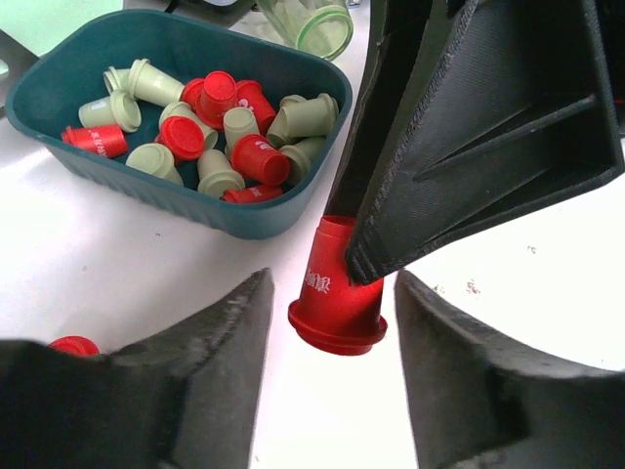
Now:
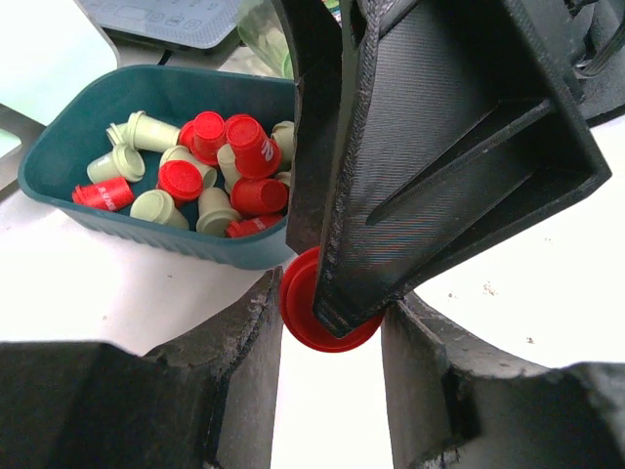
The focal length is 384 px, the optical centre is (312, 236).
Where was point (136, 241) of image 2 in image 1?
[126, 194]
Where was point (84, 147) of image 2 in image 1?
[78, 86]
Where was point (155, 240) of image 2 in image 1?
[149, 195]
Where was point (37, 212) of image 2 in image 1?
[20, 146]
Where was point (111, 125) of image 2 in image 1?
[110, 69]
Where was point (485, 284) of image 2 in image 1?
[469, 282]
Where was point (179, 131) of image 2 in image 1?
[183, 87]
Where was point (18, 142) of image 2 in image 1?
[5, 68]
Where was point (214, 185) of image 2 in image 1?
[213, 148]
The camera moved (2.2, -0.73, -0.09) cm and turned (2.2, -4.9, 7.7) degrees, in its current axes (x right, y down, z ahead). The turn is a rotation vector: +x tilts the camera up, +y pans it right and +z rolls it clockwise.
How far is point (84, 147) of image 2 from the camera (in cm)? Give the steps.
Match in image 1: (78, 86)
Lens distortion: small
Without the rotation = (78, 86) rotated by (-2.2, 4.9, -7.7) degrees = (108, 138)
Shift in x = 108 − 84 = 24 px
Pixels from centre = 108 − 312 = -204 px
Depth = (focal length × move right − pixels from centre × move ahead) / shift = (384 × 2.2 − (-204) × (-0.09)) / 24 = (844.8 − 18.36) / 24 = 826.44 / 24 = 34.4 cm
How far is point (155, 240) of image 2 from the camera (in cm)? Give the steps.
Match in image 1: (149, 195)
Lens distortion: small
Without the rotation = (149, 195) rotated by (-2.2, 4.9, -7.7) degrees = (184, 230)
Shift in x = 184 − 155 = 29 px
Pixels from centre = 184 − 312 = -128 px
Depth = (focal length × move right − pixels from centre × move ahead) / shift = (384 × 2.2 − (-128) × (-0.09)) / 29 = (844.8 − 11.52) / 29 = 833.28 / 29 = 28.7 cm
